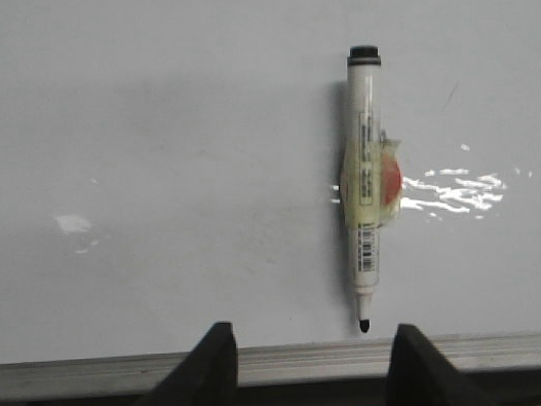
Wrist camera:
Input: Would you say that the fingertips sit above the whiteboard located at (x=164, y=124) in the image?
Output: no
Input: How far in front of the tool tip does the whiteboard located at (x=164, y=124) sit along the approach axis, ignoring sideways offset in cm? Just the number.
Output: 15.3
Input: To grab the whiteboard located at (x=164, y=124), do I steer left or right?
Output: left
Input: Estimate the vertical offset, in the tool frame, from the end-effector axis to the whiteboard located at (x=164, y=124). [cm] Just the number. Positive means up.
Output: +2.6
